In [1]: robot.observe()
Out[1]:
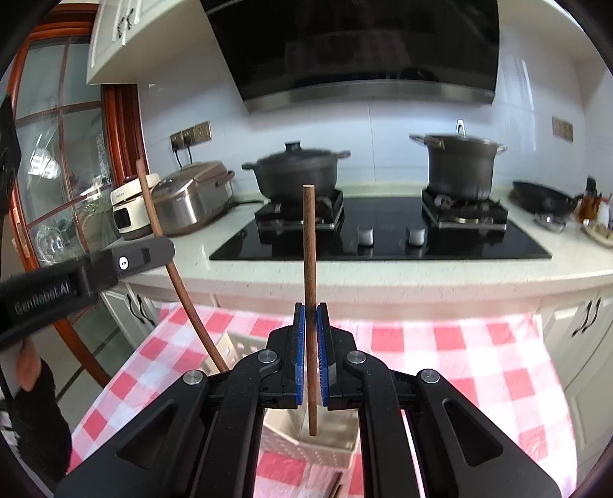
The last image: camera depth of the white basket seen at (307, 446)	14.7 centimeters.
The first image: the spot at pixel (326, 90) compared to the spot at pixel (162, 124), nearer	The spot at pixel (326, 90).
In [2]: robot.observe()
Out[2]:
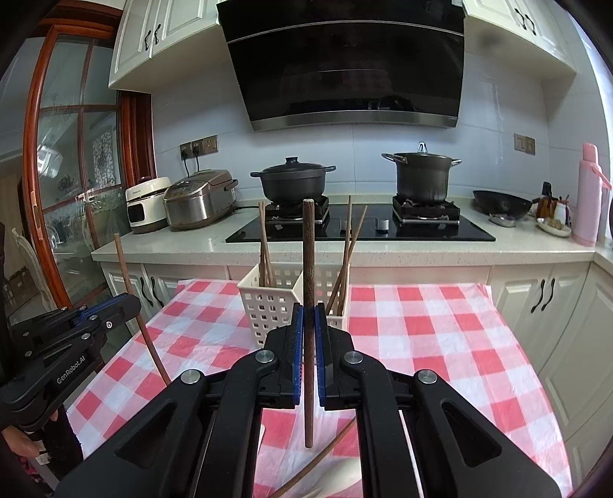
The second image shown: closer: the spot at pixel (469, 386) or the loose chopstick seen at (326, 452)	The loose chopstick seen at (326, 452).
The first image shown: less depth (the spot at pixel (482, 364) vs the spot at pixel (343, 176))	The spot at pixel (482, 364).
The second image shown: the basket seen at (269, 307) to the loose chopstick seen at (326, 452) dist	21.3 centimeters.
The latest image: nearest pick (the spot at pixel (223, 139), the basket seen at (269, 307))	The basket seen at (269, 307).
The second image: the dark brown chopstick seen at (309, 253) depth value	11.9 centimeters.
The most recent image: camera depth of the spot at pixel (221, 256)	60.8 centimeters.
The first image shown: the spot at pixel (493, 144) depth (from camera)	39.3 centimeters.
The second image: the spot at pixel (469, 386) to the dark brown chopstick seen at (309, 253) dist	34.5 centimeters.
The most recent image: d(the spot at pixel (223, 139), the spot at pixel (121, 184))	71.8 centimeters.
